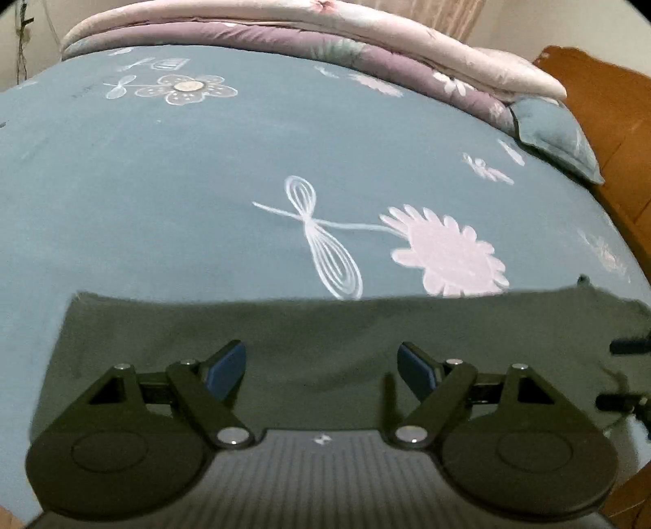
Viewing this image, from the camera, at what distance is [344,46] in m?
0.680

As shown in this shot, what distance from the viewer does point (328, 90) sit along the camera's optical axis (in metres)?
0.517

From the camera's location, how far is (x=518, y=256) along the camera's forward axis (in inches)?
12.22

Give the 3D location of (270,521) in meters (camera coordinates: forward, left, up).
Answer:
(0.037, 0.009, -0.041)

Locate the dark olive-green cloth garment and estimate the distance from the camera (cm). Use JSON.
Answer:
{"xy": [325, 325], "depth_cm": 18.0}

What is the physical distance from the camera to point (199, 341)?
0.156 m

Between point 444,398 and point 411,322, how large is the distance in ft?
0.402

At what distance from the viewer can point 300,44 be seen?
0.672 metres

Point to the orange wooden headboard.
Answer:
(610, 101)

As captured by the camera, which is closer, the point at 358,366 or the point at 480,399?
the point at 480,399

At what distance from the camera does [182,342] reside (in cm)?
15.2

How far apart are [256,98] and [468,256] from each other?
0.376 metres

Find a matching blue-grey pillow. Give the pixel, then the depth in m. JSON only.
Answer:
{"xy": [557, 134], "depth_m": 0.670}

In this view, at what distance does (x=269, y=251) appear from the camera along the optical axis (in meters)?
0.214

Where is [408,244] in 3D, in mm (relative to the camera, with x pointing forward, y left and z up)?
(261, -76, 27)

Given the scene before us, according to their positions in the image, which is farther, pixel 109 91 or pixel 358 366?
pixel 109 91

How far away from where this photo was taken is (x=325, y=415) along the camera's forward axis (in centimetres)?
14.7

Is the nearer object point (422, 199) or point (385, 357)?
point (385, 357)

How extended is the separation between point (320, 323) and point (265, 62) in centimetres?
67.7

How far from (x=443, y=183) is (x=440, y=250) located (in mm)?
150
